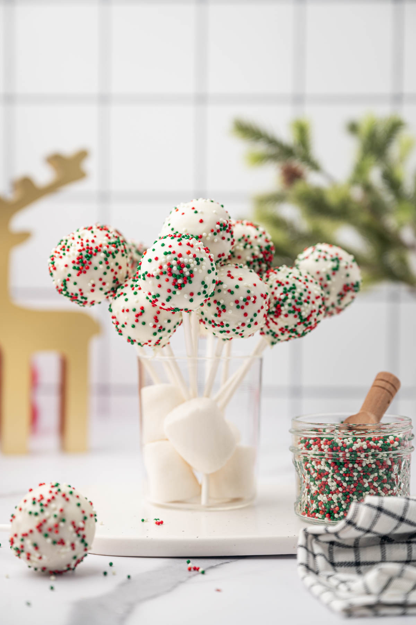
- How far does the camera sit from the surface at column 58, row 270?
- Somewhere near 21.0in.
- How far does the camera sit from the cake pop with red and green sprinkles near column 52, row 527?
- Somewhere near 18.1in.
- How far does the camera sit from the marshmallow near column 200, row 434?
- Somewhere near 21.0in.
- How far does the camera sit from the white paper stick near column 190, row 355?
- Somewhere near 22.1in.
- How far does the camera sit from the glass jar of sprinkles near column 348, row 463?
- Somewhere near 19.7in.
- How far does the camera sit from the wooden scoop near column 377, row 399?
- Somewhere near 21.2in.
